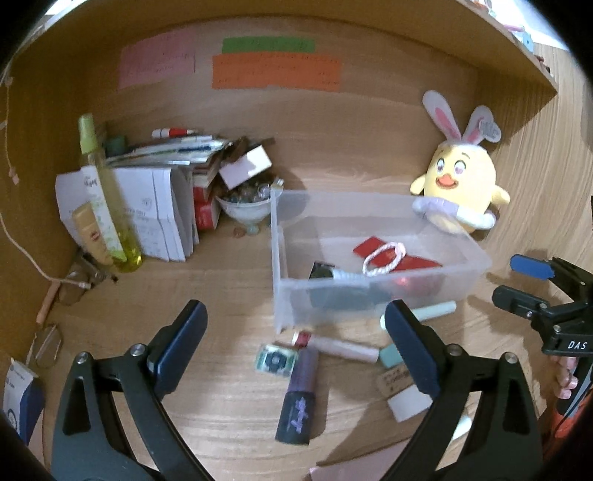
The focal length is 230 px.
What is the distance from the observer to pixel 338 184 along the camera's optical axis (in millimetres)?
425

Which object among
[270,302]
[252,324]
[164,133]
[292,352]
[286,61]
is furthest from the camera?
[164,133]

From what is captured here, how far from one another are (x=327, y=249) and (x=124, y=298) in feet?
0.94

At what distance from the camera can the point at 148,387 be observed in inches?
1.81

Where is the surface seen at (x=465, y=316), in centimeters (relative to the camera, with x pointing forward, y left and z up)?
(22.6, -22.1, -10.1)

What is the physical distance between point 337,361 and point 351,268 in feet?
0.43

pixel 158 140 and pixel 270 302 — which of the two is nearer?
pixel 270 302

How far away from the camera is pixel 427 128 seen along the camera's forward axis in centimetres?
36.6

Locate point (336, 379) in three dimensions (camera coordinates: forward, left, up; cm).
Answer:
(17.7, -3.6, -12.7)

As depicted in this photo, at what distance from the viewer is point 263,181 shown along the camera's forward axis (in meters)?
0.35

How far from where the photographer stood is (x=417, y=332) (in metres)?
0.08

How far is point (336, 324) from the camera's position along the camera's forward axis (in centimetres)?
22.7

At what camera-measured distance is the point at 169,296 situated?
238 millimetres

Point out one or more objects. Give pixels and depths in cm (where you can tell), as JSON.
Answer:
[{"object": "yellow plush chick", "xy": [460, 185], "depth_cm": 30.4}, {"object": "wooden desk", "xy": [230, 296], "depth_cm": 24.9}, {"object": "small patterned square", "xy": [276, 361], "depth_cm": 17.9}, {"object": "small bottle", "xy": [334, 274]}, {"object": "purple tube", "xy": [298, 400], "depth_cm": 14.1}, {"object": "box", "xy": [374, 292], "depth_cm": 19.4}]

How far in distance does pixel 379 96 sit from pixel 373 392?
16.95 inches

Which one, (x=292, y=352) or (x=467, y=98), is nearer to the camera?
(x=292, y=352)

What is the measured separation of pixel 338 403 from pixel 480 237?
1.442 feet

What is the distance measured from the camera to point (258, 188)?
329 mm
